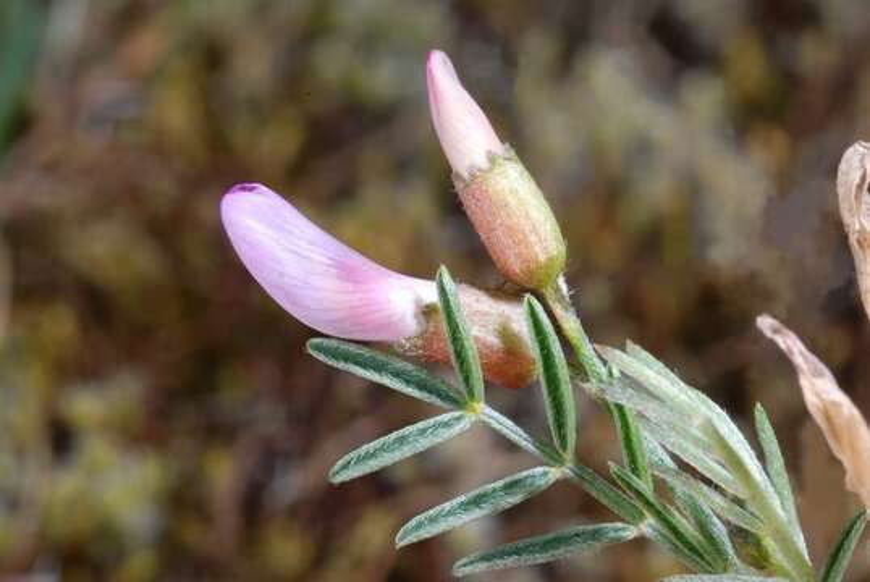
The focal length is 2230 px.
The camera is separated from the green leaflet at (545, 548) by 11 cm.
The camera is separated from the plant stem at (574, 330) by 11 cm.
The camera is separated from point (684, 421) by 10 cm.
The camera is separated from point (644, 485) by 10 cm.
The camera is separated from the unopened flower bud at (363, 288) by 11 cm.
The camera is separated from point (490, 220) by 11 cm.
